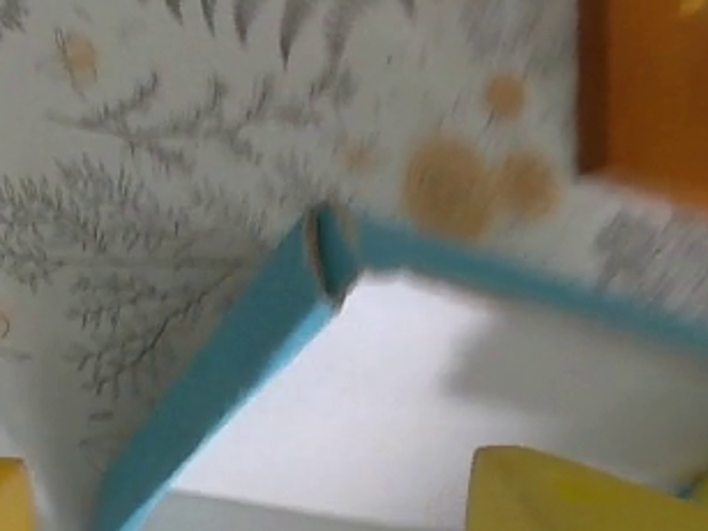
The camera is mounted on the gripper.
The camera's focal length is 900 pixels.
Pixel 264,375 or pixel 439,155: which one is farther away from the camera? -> Pixel 439,155
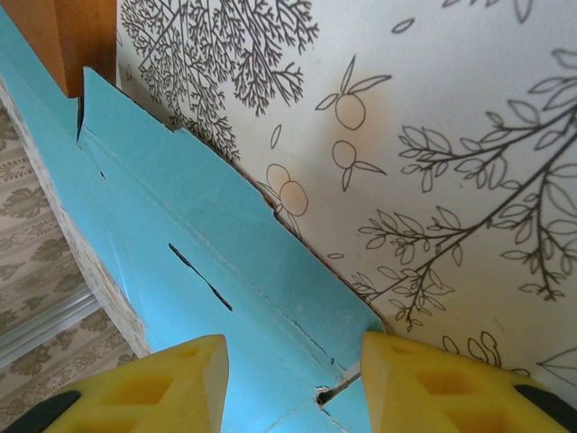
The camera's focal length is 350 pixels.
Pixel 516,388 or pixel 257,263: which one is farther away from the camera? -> Pixel 257,263
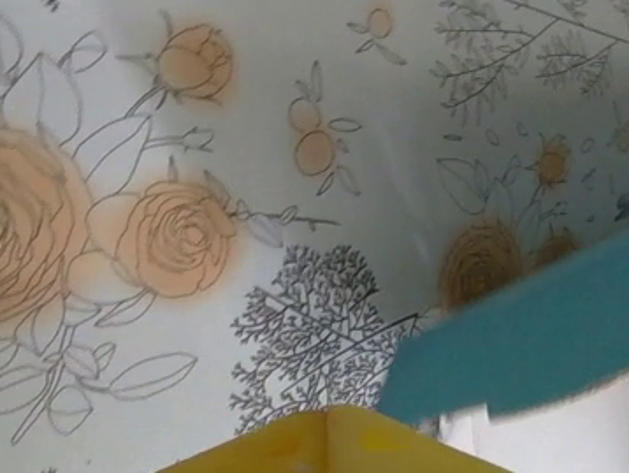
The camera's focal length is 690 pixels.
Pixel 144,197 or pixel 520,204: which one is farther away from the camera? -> Pixel 520,204
